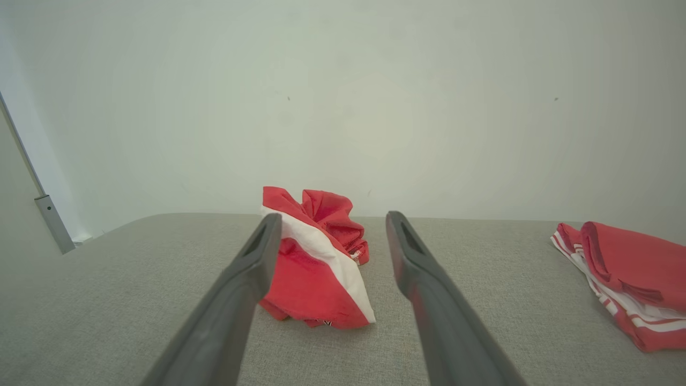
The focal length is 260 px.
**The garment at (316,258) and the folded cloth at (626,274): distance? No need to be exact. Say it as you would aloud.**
Three hundred thirty-four millimetres

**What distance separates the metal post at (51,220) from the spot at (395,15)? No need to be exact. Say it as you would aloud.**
One thousand three hundred twenty-four millimetres

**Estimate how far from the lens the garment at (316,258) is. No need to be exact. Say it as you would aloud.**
Two hundred fifty-four millimetres

